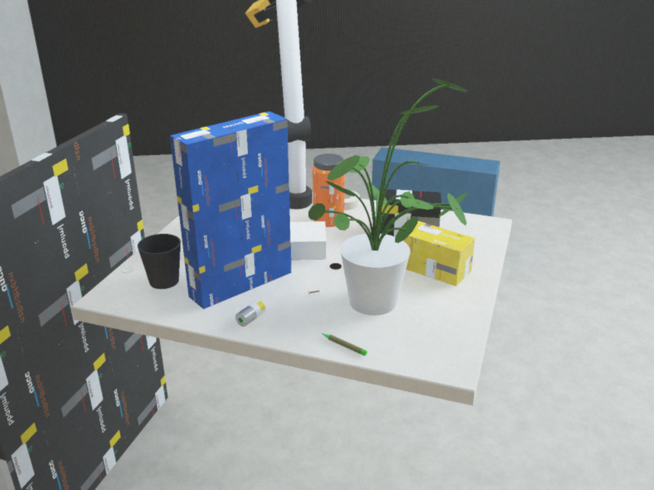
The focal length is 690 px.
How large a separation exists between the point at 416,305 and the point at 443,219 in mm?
355

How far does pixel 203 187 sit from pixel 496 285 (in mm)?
566

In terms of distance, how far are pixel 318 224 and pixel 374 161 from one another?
4.632ft

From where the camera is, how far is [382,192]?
112.0cm

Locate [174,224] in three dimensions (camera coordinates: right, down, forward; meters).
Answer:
(-0.331, -0.043, 1.486)

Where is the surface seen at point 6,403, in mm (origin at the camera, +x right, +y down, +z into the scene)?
(-684, 338, 1464)

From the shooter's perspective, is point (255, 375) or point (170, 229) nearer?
point (170, 229)

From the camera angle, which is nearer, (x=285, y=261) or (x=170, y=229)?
(x=285, y=261)

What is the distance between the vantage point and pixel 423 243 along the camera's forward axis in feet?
4.17

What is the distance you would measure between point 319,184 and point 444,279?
339 millimetres

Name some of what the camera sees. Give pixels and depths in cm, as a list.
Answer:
- jar (325, 190): 142.9 cm
- pen (346, 344): 110.0 cm
- cup (163, 263): 122.5 cm
- box (233, 206): 115.7 cm

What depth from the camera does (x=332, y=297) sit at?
1.24 metres

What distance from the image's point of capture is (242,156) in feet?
3.71

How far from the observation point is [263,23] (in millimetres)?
1720

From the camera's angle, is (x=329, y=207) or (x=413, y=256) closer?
(x=413, y=256)

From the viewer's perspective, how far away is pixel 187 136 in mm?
1083

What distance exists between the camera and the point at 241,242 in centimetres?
120.0

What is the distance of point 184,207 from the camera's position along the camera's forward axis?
1130mm
